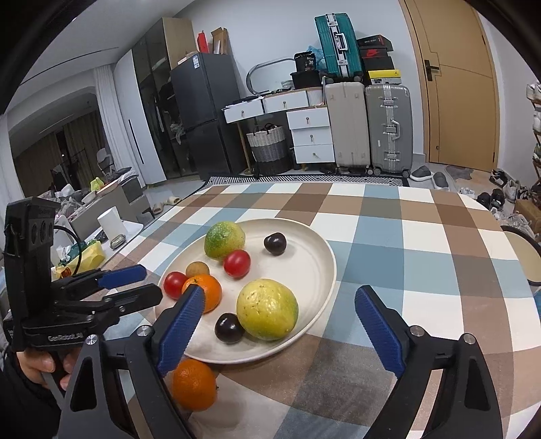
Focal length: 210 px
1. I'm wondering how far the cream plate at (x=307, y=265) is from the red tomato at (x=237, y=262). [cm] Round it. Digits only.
8
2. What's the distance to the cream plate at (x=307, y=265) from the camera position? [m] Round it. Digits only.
0.24
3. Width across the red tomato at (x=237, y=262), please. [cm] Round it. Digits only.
3
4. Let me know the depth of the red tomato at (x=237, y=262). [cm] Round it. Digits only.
24
